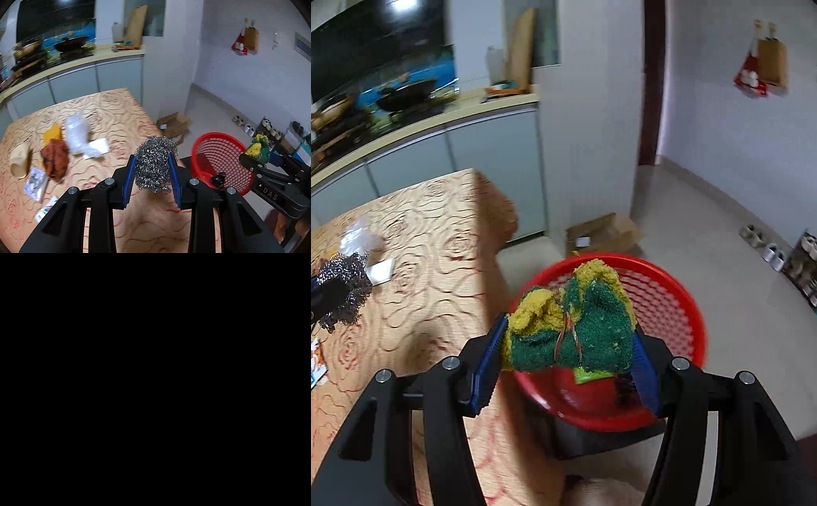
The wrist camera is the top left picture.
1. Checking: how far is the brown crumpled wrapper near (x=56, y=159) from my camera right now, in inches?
7.2 in
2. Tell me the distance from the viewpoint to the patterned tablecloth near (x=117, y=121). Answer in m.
0.344 m
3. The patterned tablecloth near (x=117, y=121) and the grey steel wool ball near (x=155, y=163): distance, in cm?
26.1 cm
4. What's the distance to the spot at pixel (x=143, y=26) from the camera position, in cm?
72.8 cm
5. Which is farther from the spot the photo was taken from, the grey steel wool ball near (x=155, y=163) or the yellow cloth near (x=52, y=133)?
the yellow cloth
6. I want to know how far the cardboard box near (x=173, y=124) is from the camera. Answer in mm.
1080 mm
